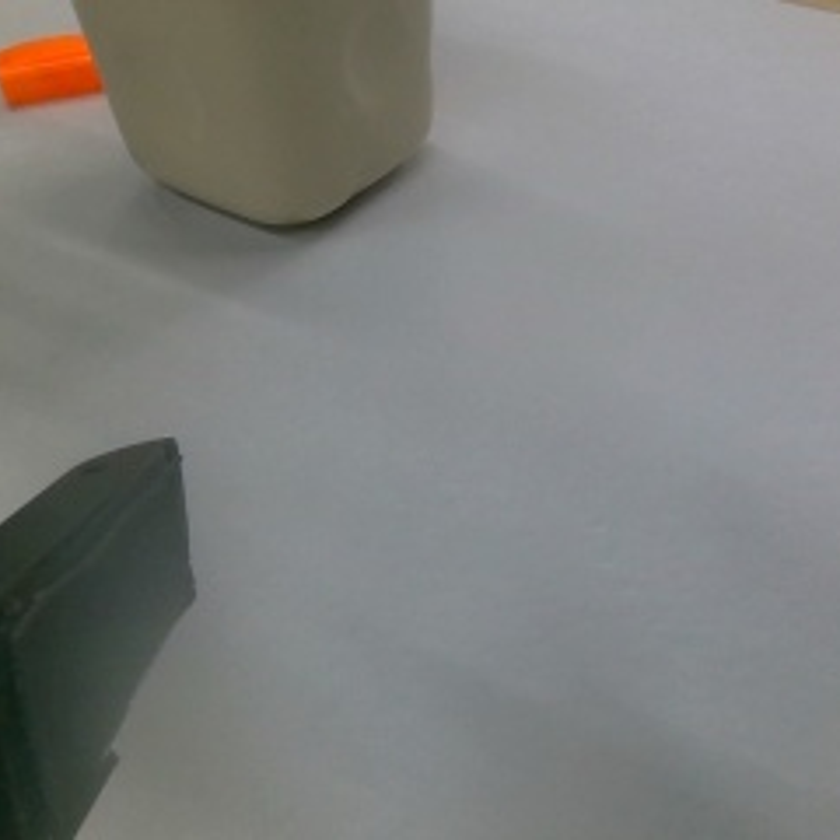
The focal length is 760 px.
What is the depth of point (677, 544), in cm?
15.7
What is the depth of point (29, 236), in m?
0.232
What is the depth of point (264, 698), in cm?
13.6
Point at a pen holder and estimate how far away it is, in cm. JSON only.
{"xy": [271, 92], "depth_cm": 19.5}
